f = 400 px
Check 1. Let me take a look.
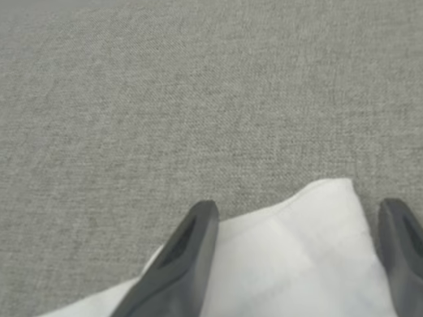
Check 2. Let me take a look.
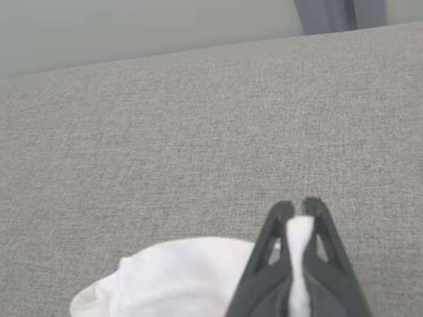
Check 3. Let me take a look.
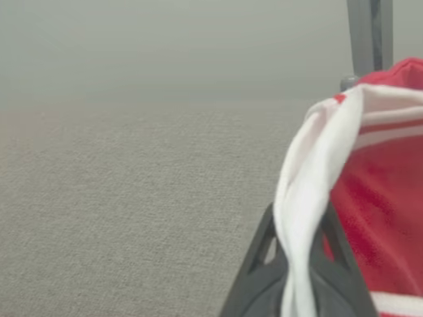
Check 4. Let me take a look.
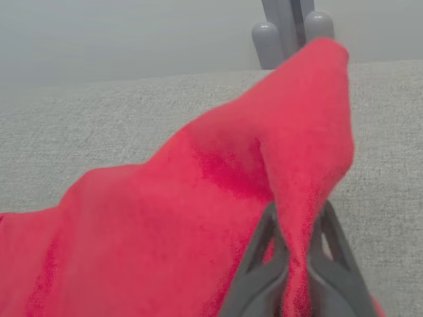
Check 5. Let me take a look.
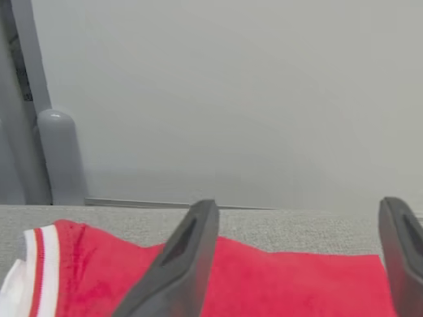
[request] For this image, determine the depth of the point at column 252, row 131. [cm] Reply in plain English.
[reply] The point at column 252, row 131 appears at a camera distance of 53.8 cm.
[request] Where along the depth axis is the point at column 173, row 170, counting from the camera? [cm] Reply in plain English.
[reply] Measured from the camera, the point at column 173, row 170 is 59.2 cm away.
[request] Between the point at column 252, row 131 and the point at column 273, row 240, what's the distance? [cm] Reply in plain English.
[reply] Straight-line distance, the point at column 252, row 131 to the point at column 273, row 240: 28.6 cm.
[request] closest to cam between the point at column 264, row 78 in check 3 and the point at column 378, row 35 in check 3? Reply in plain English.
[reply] Between the point at column 264, row 78 in check 3 and the point at column 378, row 35 in check 3, the one that comes first in depth is the point at column 378, row 35 in check 3.
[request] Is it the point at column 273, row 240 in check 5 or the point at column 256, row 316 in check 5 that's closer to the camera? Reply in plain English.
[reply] Comparing the point at column 273, row 240 in check 5 and the point at column 256, row 316 in check 5, the smaller distance from the camera belongs to the point at column 256, row 316 in check 5.
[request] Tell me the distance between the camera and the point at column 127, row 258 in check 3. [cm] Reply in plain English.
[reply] The point at column 127, row 258 in check 3 is at a depth of 29.7 cm.
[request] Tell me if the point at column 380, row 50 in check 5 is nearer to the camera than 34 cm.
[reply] No.
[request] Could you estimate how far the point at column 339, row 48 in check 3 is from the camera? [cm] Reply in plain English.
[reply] The camera is separated from the point at column 339, row 48 in check 3 by 63.7 cm.
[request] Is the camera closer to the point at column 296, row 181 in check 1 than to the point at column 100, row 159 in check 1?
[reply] Yes.
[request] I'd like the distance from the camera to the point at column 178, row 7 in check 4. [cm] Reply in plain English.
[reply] The range from the camera to the point at column 178, row 7 in check 4 is 56.5 cm.
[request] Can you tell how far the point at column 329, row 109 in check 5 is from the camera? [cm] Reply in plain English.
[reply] The point at column 329, row 109 in check 5 has a depth from the camera of 51.0 cm.
